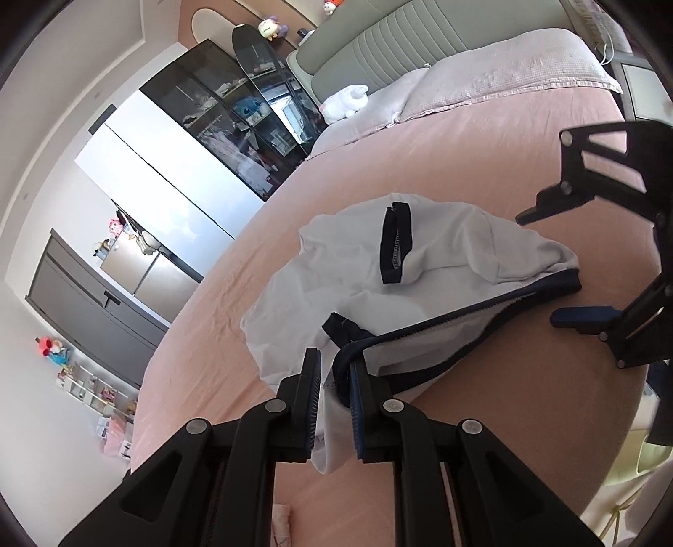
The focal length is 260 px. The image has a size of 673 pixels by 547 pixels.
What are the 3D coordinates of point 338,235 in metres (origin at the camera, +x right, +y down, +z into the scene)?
(0.008, -0.080, 0.391)

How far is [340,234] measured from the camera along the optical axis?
0.388 m

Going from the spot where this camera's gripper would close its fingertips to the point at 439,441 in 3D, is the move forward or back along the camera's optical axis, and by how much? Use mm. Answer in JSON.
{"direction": "back", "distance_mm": 66}

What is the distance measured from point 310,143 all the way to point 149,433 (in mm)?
2246

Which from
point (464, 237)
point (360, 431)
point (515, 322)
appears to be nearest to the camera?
point (360, 431)

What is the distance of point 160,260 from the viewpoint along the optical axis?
166.2 cm

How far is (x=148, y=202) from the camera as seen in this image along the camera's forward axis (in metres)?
1.454

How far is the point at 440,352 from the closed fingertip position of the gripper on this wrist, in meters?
0.063

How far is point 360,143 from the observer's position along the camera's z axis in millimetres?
812

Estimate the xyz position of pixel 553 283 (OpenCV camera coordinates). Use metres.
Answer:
(0.159, -0.003, 0.138)

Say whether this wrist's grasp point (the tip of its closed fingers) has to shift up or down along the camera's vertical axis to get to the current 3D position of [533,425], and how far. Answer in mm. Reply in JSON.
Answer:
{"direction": "down", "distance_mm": 55}

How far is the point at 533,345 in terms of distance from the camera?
0.145m

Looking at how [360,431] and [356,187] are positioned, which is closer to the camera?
[360,431]

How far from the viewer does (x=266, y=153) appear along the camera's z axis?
1.872 meters

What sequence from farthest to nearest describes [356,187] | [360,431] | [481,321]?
1. [356,187]
2. [481,321]
3. [360,431]

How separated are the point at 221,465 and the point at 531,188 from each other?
13.78 inches

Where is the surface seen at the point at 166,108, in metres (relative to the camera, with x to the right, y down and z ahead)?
(-1.315, -1.418, 1.355)

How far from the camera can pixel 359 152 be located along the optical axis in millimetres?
745

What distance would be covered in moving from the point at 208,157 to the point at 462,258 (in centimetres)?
198.9

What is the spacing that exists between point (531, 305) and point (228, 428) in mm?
208

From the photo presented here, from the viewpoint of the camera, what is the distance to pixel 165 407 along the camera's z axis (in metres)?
0.571

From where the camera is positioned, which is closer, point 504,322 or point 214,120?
point 504,322

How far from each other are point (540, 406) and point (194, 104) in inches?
94.36

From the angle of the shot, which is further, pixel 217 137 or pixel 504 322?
pixel 217 137

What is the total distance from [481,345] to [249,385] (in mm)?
326

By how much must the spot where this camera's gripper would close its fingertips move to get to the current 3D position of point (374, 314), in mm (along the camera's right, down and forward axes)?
(39, -10, 109)

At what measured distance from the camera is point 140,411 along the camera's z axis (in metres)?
0.728
